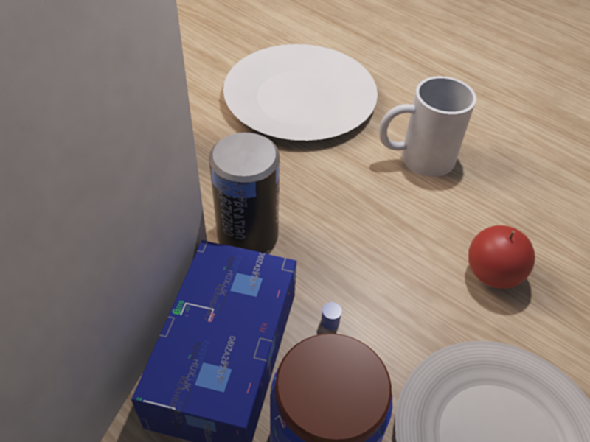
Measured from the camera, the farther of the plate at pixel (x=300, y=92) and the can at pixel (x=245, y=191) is the plate.
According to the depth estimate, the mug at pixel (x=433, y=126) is 65.9 centimeters from the camera.
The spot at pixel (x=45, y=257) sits 34.7 centimeters from the camera.
